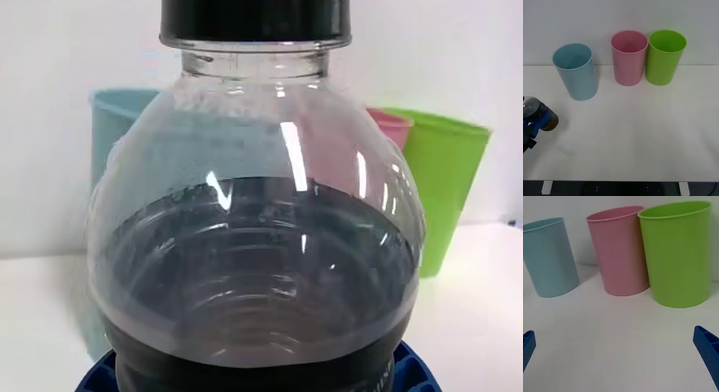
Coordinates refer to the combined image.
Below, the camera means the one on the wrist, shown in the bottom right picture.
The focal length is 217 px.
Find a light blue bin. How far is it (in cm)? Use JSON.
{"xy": [547, 258], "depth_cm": 60.9}
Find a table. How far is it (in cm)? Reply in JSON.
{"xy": [616, 359], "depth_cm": 40.9}
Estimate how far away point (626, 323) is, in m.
0.50
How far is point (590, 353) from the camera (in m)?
0.44
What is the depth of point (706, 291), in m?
0.50
